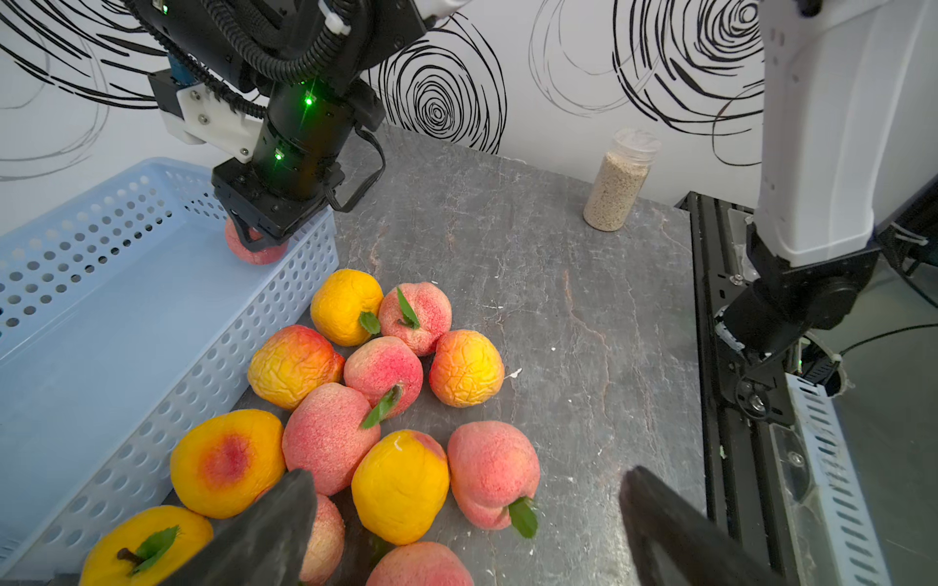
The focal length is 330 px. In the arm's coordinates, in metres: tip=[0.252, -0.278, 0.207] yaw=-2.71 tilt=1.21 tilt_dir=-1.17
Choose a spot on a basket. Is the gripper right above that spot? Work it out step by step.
Basket: at (243, 335)
Spot straight below the gripper: (449, 554)
Offset right in the picture ≈ -0.173 m
Offset up in the picture ≈ 0.133 m
Picture right, in the arm's axes = (cos(yaw), sin(yaw)) = (cos(-2.71), sin(-2.71)) = (-0.908, -0.418)
Picture up, in the arm's axes = (-sin(yaw), cos(yaw)) = (0.418, -0.908)
Move = offset right × picture right + offset up × picture up = -0.173 × (-0.908, -0.418) + 0.133 × (0.418, -0.908) = (0.213, -0.048) m
Target = tip + move = (0.252, -0.278) + (0.213, -0.048) = (0.465, -0.326) m
Length of the move = √(0.213² + (-0.048)²) = 0.218 m
Lined up (within 0.02 m)? 0.218 ≥ 0.02, so no
